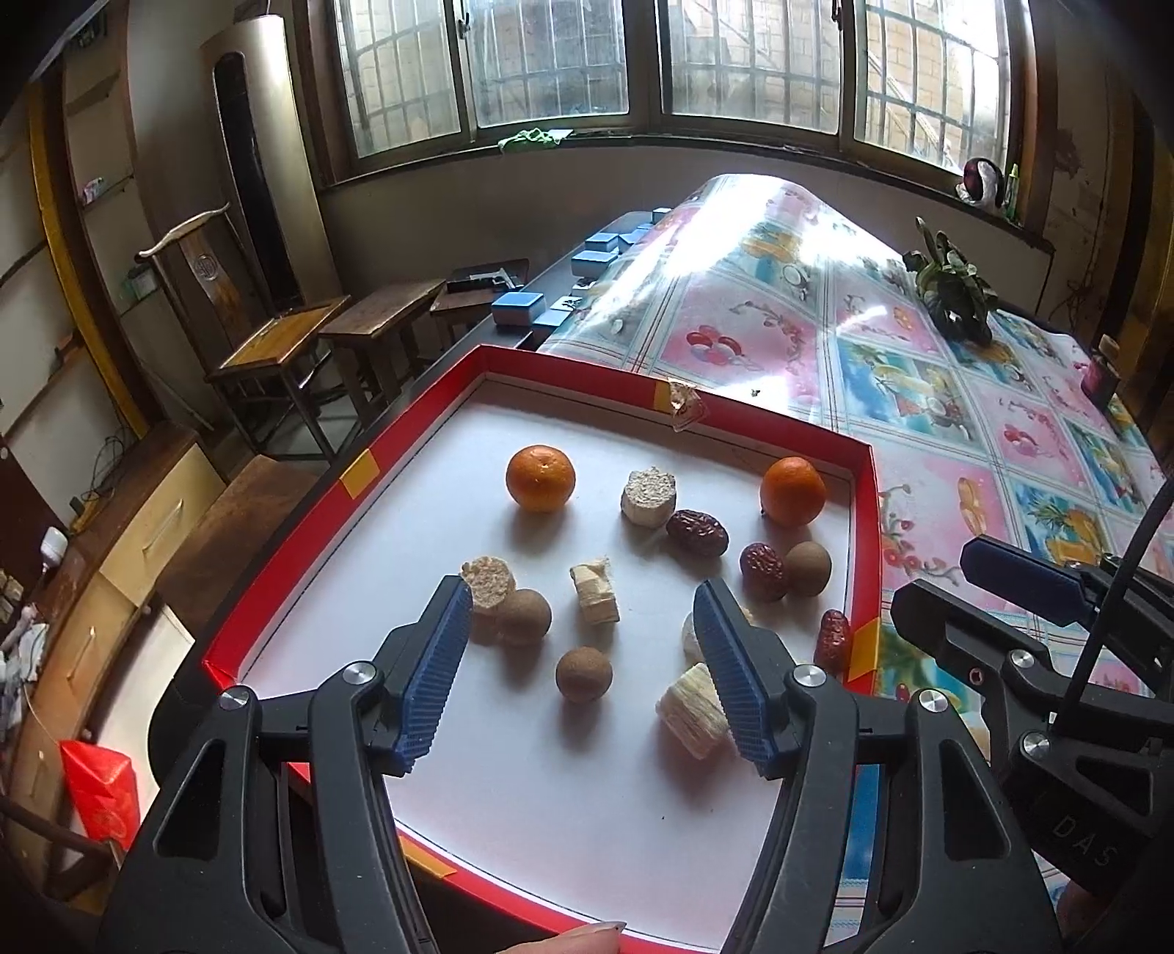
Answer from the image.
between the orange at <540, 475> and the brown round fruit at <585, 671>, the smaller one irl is the brown round fruit.
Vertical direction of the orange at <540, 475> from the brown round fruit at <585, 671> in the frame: up
